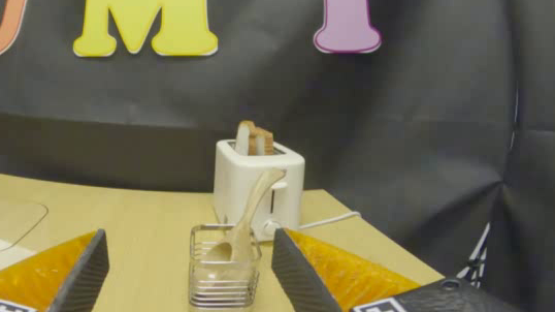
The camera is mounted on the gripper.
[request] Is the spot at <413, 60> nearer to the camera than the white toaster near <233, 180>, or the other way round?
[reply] white toaster near <233, 180>
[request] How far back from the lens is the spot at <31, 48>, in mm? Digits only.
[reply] 630
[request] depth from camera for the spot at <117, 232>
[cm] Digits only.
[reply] 51.2
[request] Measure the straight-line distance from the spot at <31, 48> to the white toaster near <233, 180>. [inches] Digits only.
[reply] 24.9
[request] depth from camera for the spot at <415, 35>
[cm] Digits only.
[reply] 67.8
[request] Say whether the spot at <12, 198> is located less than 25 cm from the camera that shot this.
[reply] No.
